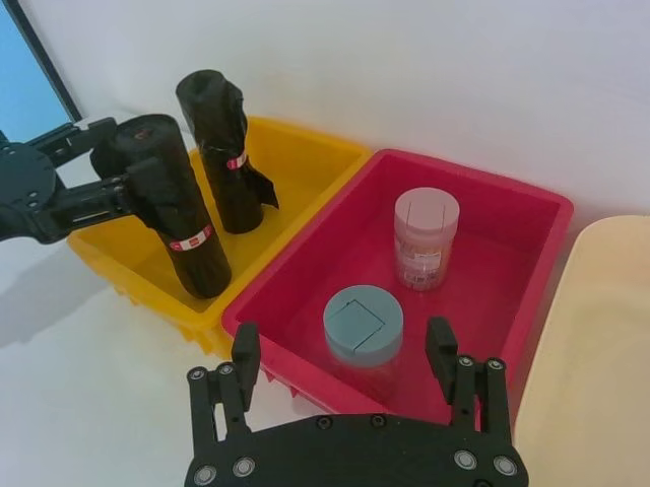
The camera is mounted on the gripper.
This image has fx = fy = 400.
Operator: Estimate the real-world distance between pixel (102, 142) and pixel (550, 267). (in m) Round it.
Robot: approximately 0.32 metres
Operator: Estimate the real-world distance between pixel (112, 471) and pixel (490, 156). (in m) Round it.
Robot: approximately 0.39 metres
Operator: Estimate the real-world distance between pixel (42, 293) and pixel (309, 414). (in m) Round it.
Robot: approximately 0.30 metres
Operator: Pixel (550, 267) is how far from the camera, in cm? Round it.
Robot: approximately 28 centimetres
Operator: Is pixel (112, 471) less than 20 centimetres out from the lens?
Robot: no
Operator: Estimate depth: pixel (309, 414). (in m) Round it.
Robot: approximately 0.29 metres
